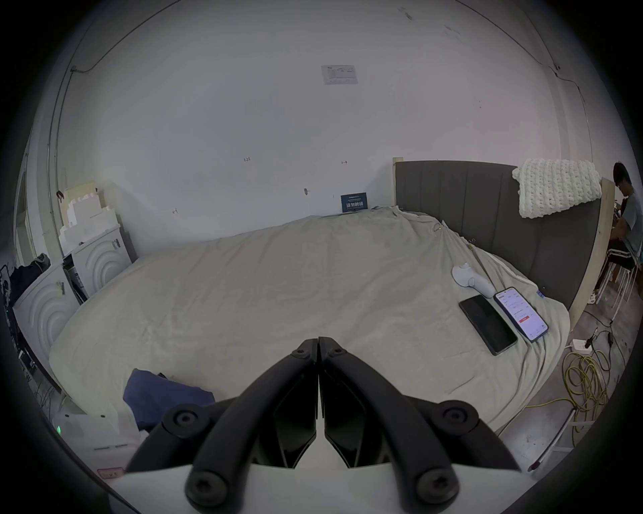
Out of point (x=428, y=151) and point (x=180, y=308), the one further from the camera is point (x=428, y=151).
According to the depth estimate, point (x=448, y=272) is 44cm from the camera.
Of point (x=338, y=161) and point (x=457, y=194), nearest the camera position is point (x=457, y=194).
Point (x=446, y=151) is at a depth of 112cm.
